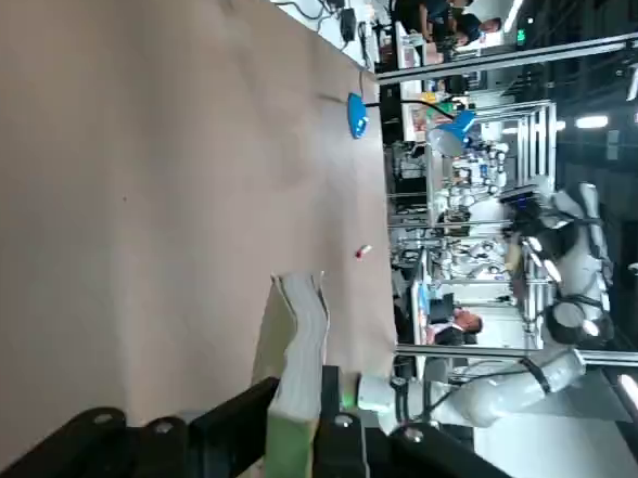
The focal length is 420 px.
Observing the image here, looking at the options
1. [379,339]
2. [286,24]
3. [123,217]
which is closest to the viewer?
[123,217]

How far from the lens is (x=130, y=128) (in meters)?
0.43

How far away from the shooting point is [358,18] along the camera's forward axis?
1.32 meters

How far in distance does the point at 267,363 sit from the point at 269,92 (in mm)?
644

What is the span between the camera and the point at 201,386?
514 millimetres

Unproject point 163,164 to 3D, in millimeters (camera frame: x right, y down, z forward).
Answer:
(-173, -83, 472)

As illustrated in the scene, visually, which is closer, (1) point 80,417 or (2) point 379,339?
(1) point 80,417

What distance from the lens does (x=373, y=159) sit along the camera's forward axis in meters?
1.55

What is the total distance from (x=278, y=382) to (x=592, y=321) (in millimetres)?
1018

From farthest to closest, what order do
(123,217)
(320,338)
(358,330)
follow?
1. (358,330)
2. (123,217)
3. (320,338)

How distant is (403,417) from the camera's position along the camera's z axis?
113.8 cm

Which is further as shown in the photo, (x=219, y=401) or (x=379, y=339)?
(x=379, y=339)

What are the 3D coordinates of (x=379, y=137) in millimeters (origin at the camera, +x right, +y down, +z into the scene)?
(235, -397, 1650)

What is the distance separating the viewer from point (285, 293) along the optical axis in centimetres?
17.6

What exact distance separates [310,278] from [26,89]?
0.954 feet

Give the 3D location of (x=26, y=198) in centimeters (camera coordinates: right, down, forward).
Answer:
(-22.4, -3.1, 32.3)

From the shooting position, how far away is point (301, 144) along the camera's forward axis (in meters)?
0.87

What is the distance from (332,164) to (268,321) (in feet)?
3.00

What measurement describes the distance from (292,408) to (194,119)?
0.48 metres

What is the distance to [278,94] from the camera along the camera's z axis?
0.77m

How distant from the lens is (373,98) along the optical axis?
5.119 feet

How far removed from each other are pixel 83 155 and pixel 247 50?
38.6 cm

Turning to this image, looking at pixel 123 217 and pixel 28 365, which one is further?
pixel 123 217
